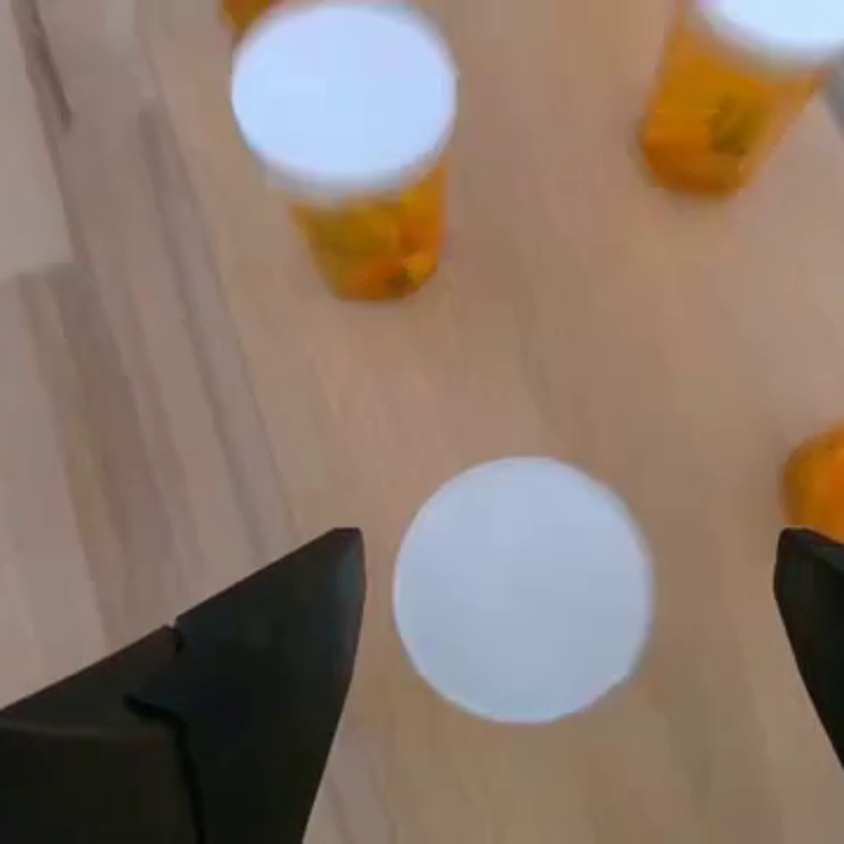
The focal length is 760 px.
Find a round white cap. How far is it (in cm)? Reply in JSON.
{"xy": [791, 38], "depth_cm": 16.7}
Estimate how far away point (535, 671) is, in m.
0.130
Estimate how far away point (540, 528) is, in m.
0.136
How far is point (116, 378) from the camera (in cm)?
24.9
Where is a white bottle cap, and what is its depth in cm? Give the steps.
Position in the image: (343, 71)
Endpoints: (233, 99), (453, 99)
Apparent size = 453 - 233 = 220 px
Physical size ≈ 4.5 cm
Depth = focal length · physical size / apparent size = 760 · 4.5 / 220 = 15.5 cm
